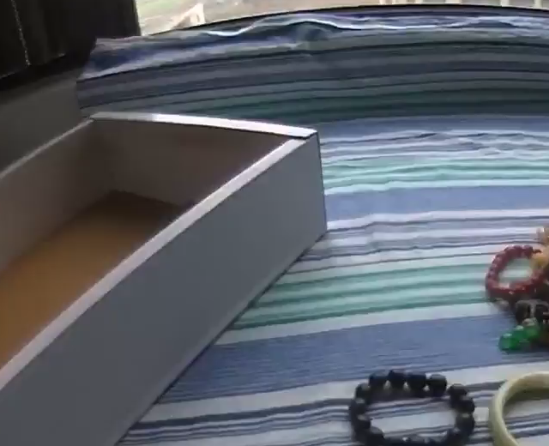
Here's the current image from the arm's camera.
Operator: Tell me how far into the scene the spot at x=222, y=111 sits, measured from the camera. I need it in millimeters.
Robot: 750
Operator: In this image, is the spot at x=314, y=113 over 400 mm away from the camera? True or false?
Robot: True.
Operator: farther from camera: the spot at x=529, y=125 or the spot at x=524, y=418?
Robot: spot at x=529, y=125
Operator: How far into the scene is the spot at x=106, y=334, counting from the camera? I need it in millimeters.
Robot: 310
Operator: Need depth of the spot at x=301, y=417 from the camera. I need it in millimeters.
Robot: 320
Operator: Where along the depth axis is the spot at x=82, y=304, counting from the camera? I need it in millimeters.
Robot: 299
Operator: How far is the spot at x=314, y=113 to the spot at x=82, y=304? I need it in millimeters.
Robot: 512
